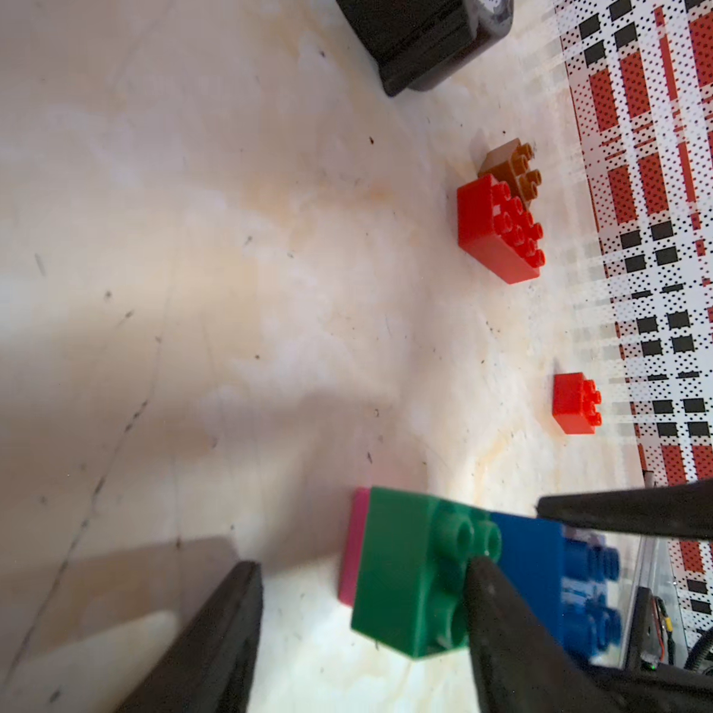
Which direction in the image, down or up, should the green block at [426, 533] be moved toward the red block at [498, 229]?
Up
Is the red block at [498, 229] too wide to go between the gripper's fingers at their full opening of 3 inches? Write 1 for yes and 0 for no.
0
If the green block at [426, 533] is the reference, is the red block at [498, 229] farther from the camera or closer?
Farther
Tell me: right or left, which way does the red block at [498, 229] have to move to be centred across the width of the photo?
Left
